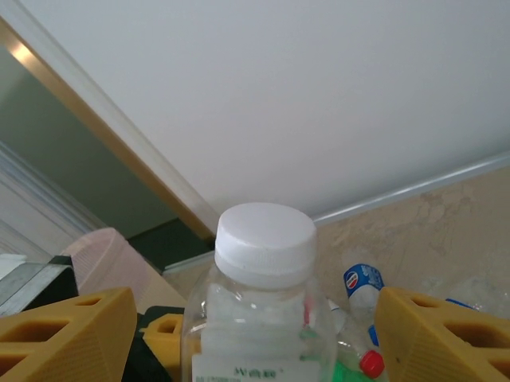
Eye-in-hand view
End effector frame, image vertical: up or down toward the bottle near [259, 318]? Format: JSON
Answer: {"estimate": "down"}
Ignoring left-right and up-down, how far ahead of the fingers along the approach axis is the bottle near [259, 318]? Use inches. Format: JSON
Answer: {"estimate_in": 0.4}
